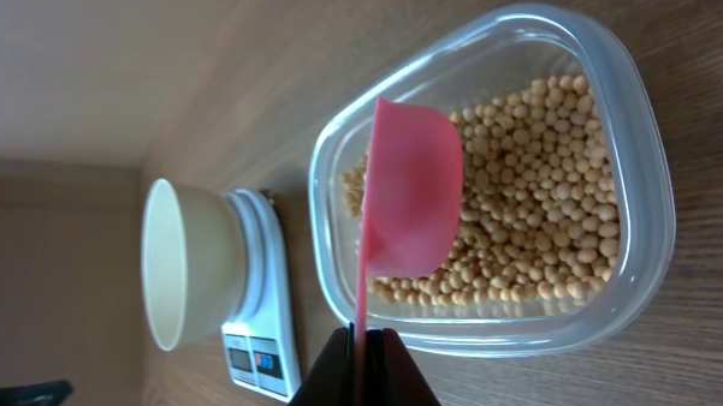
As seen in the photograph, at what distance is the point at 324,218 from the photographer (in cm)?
21.9

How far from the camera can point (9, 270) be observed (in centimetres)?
89.8

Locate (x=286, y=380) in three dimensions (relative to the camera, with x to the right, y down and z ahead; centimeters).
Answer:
(-6.9, 16.5, 36.0)

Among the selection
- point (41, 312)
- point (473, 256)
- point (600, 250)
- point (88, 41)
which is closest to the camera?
point (600, 250)

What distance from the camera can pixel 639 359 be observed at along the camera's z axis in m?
0.159

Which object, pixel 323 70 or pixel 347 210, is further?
pixel 323 70

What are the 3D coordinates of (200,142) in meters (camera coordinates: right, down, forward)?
(-0.258, -0.097, 0.628)

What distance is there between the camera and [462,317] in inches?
6.39

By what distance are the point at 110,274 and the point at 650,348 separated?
115.0 cm

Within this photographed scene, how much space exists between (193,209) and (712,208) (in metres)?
0.344

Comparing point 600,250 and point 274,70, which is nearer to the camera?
point 600,250

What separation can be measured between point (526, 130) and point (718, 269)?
3.45 inches

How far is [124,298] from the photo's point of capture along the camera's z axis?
3.328 feet

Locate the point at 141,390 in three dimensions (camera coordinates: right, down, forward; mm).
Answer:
(-561, 480, 990)

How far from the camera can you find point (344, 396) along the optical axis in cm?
6.4

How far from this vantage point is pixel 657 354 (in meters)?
0.155

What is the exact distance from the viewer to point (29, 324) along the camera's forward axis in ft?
2.951

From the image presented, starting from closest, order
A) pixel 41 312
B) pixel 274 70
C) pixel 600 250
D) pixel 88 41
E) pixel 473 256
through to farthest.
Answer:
1. pixel 600 250
2. pixel 473 256
3. pixel 274 70
4. pixel 88 41
5. pixel 41 312

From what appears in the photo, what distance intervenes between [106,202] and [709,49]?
119.6cm

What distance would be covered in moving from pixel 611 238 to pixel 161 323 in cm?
42.7

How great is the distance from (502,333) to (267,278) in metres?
0.280

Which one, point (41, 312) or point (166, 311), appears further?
point (41, 312)

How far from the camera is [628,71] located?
0.106 m
